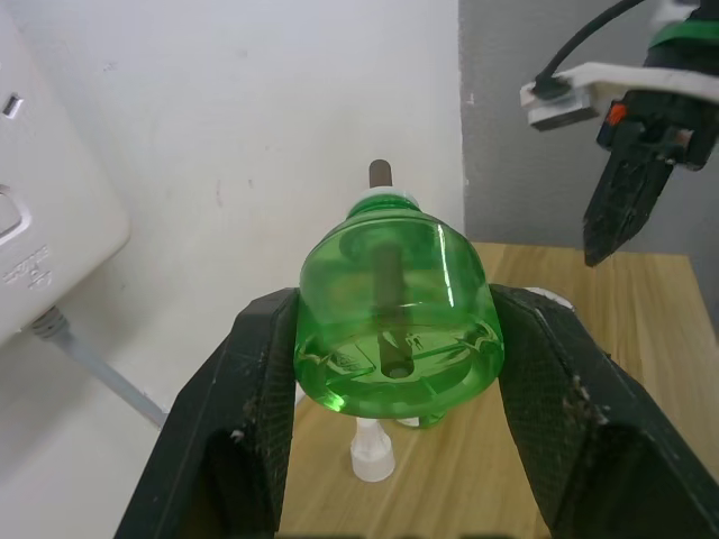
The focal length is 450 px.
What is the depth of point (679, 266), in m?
0.453
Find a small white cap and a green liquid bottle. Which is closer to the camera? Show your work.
Small white cap: pixel (371, 449), depth ≈ 28.2 cm
Green liquid bottle: pixel (400, 336), depth ≈ 8.1 cm
Depths: 8.1 < 28.2
Answer: green liquid bottle
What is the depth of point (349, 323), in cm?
8.0
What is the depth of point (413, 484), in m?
0.281
